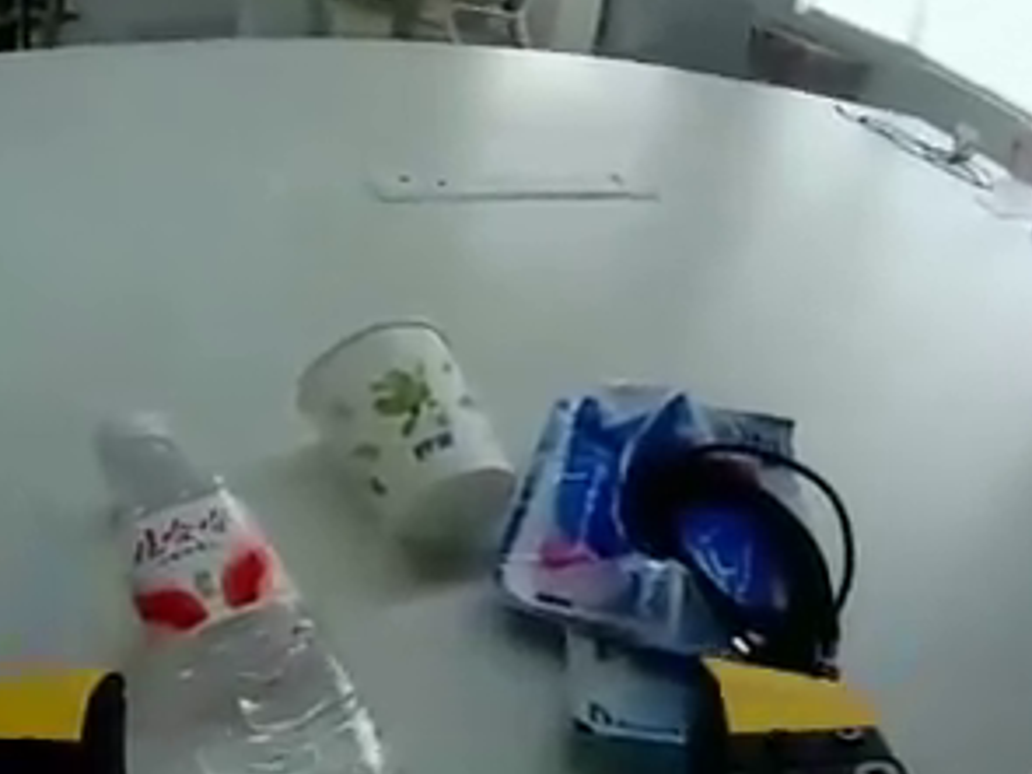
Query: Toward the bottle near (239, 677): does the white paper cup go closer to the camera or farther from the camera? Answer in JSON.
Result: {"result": "closer"}
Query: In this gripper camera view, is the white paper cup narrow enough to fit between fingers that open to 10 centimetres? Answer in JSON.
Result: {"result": true}
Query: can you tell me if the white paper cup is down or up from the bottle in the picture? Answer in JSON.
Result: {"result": "up"}
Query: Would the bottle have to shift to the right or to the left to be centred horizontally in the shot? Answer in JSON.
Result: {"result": "right"}
